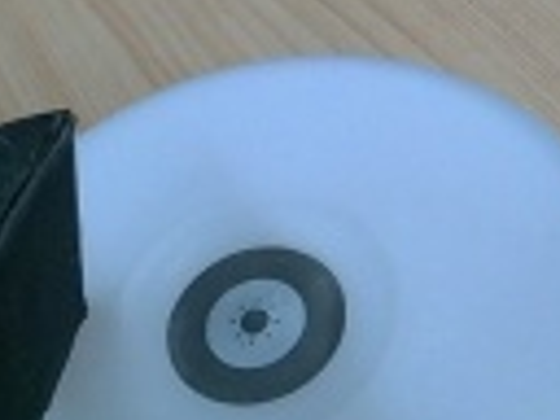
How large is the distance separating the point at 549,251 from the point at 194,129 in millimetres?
41

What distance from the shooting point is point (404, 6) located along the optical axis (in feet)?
1.021

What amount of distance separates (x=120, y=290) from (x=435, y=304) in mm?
30

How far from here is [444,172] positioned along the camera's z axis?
94 mm

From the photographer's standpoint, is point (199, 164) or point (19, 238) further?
point (199, 164)

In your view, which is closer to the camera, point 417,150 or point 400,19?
point 417,150

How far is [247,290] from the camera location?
0.090 meters

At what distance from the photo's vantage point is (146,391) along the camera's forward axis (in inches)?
3.40

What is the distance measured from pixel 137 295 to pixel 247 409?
0.056ft

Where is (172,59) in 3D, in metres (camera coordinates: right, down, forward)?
(-0.037, -0.052, 0.324)

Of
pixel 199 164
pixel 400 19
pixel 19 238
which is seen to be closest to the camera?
pixel 19 238

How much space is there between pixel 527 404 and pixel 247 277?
0.091 ft

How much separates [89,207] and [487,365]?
0.044 meters

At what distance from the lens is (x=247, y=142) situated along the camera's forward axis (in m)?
0.101

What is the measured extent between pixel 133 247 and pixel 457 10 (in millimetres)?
229

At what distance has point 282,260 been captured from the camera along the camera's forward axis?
0.091 meters

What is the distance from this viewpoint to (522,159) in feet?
0.306

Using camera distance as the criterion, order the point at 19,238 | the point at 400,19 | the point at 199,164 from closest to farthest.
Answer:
the point at 19,238 < the point at 199,164 < the point at 400,19

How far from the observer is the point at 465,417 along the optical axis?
79 millimetres

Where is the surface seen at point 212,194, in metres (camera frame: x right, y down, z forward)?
(-0.007, -0.002, 0.098)

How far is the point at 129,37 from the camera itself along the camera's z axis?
1.106 feet

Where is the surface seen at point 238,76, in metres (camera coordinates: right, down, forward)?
(-0.005, -0.016, 0.114)
